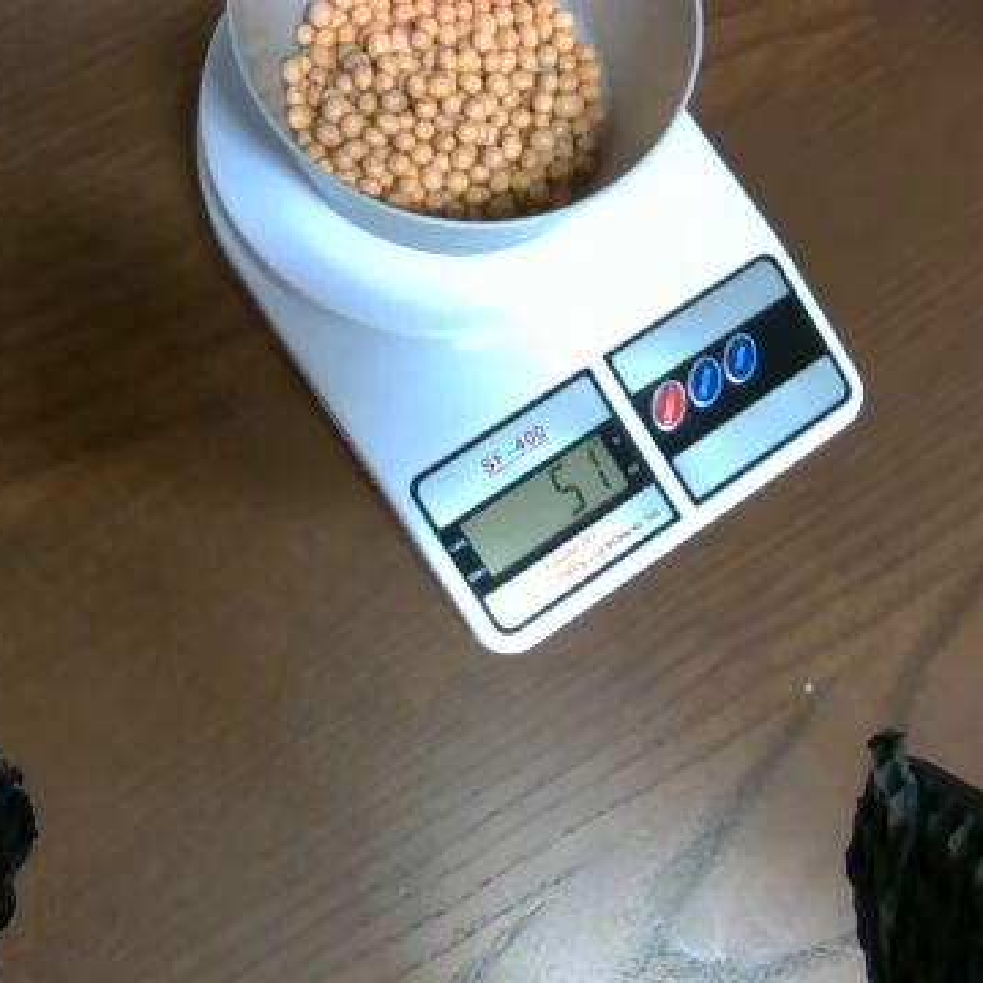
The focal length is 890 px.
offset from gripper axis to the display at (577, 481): Right 40 millimetres, down 44 millimetres.
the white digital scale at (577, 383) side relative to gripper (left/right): Right.
